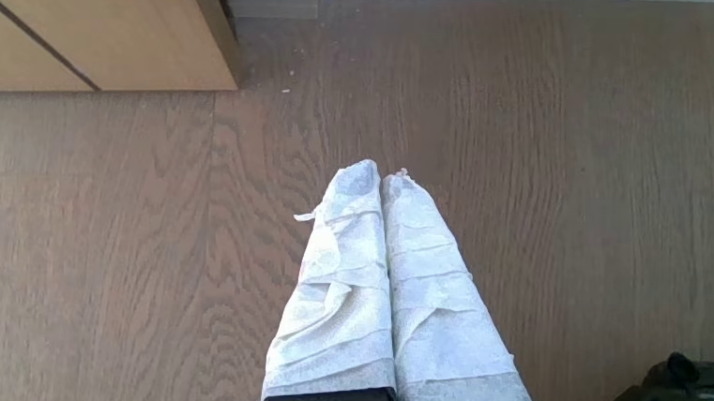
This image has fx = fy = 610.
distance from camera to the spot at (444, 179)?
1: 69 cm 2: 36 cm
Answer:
1
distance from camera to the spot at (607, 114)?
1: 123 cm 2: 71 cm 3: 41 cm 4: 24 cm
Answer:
2
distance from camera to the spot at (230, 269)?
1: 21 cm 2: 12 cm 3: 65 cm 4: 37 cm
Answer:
3
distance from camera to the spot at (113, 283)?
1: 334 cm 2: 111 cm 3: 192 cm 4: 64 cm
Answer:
4
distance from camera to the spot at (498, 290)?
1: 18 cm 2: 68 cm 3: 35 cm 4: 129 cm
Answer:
2
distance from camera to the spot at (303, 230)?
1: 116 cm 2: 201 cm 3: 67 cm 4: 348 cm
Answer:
3
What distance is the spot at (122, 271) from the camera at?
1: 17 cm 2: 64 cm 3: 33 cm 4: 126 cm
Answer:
2
